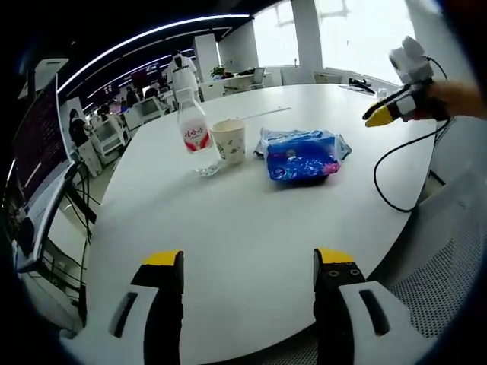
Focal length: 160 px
Operator: Planning a pinch grasp on the paper cup at pixel column 230, row 141: how wide is it, in mm?
Robot: 57
Operator: Of the paper cup at pixel column 230, row 141 and the round white table at pixel column 228, row 243, which one is farther from the camera?
Robot: paper cup
